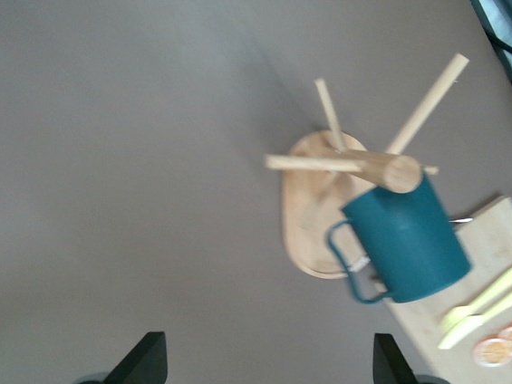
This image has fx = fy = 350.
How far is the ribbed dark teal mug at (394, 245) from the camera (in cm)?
27.6
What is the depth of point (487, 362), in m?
0.580
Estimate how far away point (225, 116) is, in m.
0.481
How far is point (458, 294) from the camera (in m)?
0.549
